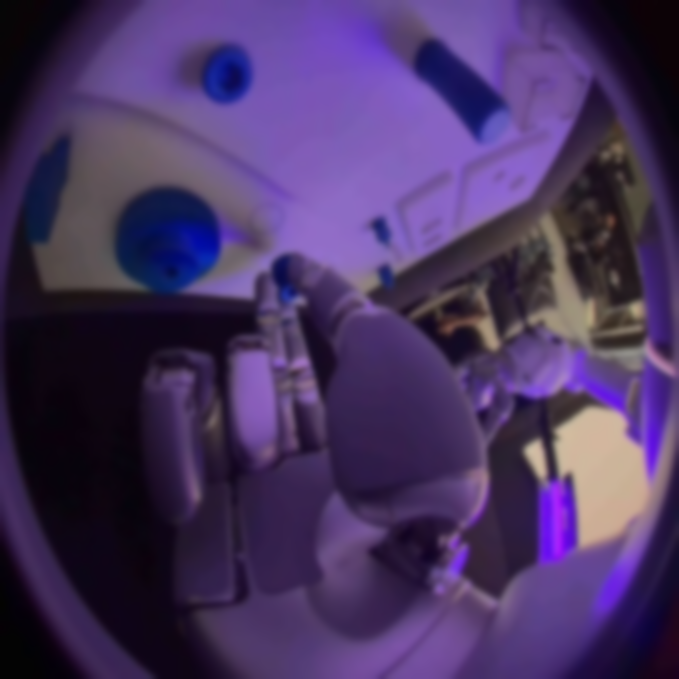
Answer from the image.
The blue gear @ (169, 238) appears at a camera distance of 6.5 centimeters.
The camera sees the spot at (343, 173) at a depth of 9.7 centimeters.
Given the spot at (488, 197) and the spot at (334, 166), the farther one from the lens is the spot at (488, 197).
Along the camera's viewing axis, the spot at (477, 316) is 144.3 centimeters out.
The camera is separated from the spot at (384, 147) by 8.5 centimeters.
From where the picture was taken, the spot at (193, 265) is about 8.4 centimeters away.
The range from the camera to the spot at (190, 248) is 7.6 centimeters.
